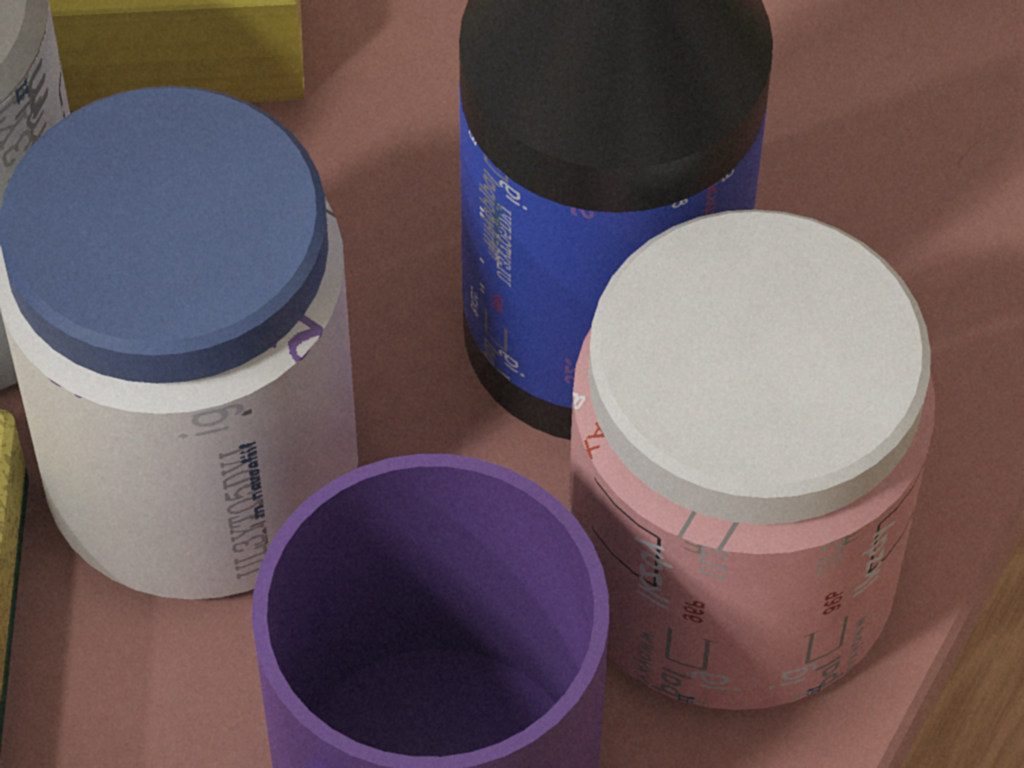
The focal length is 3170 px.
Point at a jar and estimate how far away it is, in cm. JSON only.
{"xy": [177, 334], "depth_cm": 64.3}
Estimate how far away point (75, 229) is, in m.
0.656
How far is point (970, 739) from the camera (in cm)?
152.0
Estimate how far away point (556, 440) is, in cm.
75.6
